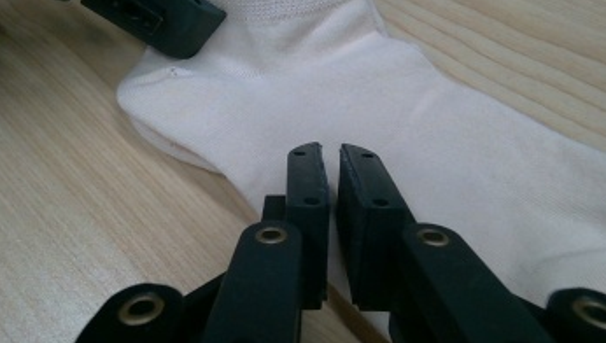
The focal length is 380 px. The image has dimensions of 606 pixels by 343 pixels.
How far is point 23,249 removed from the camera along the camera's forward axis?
10.9 cm

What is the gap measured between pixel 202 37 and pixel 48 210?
71 millimetres

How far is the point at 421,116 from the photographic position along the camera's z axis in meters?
0.110

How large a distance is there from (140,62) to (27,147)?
48 mm

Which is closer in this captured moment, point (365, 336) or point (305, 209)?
point (305, 209)

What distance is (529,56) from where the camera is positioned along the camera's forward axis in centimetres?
14.1

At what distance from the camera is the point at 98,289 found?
0.103 metres

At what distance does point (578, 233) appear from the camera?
0.091 m

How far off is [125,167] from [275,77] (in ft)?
0.185

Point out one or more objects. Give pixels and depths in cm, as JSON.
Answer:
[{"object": "cream knitted ankle sock", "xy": [384, 121], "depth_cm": 11.0}]

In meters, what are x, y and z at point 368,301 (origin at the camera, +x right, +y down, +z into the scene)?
(0.013, 0.026, 0.077)

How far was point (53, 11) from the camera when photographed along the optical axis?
15.9 centimetres

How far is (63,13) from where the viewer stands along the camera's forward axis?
0.519 feet

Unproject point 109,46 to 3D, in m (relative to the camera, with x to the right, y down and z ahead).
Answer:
(-0.077, -0.050, 0.148)

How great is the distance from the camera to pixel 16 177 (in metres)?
0.121

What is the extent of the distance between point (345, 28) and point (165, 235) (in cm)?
8.8

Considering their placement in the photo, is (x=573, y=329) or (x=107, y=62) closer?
(x=573, y=329)
